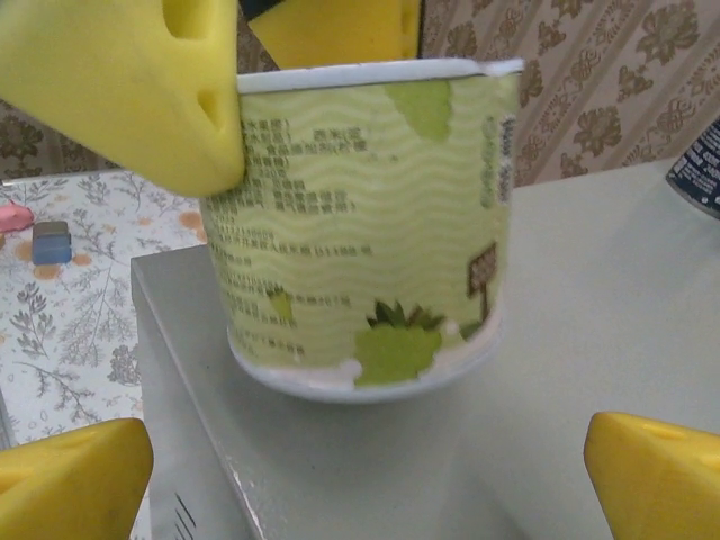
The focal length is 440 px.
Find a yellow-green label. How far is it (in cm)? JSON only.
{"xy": [371, 215], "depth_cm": 7.3}
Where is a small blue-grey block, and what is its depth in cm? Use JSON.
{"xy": [52, 242], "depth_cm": 54.0}
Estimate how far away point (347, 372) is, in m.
0.086
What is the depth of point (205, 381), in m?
0.119
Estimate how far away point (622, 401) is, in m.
0.163
